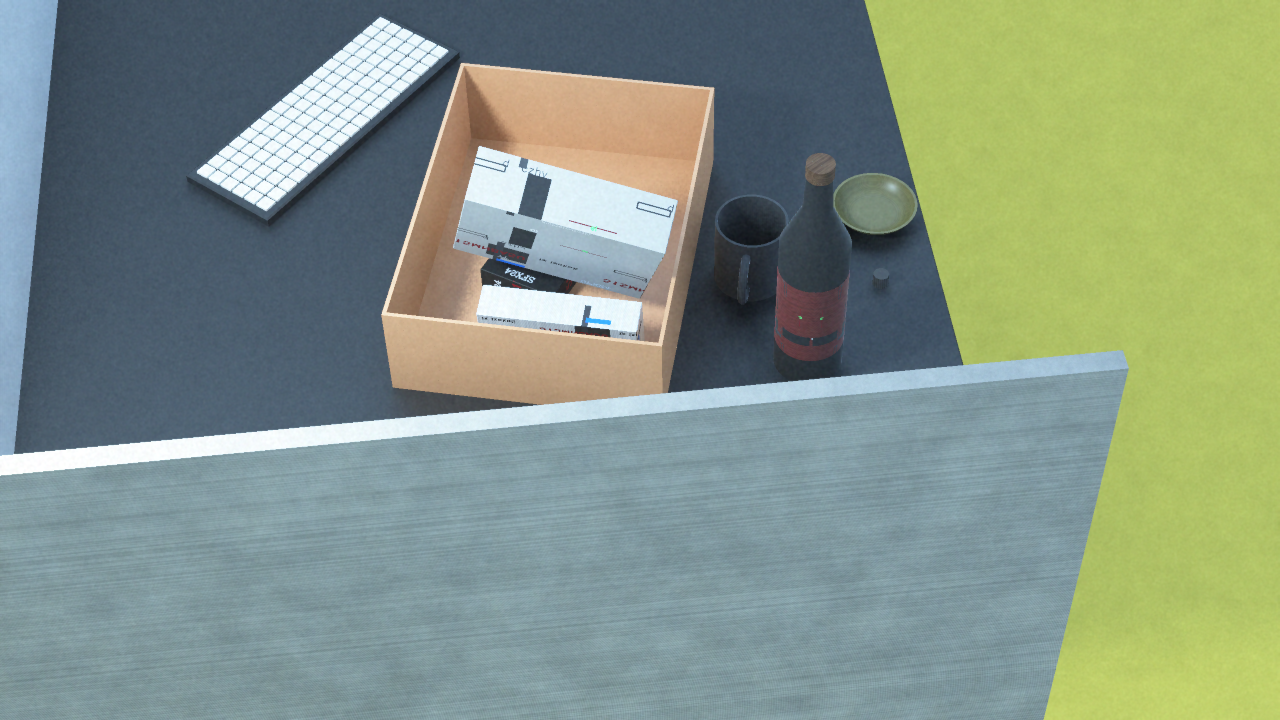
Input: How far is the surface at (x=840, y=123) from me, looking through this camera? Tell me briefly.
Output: About 2.66 m from the camera.
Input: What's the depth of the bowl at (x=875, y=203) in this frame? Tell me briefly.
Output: Maybe 2.56 m.
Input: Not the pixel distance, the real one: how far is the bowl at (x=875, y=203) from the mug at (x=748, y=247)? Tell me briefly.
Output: It's about 0.23 m.
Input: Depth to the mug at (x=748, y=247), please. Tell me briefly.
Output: About 2.40 m.
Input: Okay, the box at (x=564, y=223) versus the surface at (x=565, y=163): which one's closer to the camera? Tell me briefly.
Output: Pretty sure it's the box at (x=564, y=223).
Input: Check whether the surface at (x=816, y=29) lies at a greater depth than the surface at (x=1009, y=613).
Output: Yes
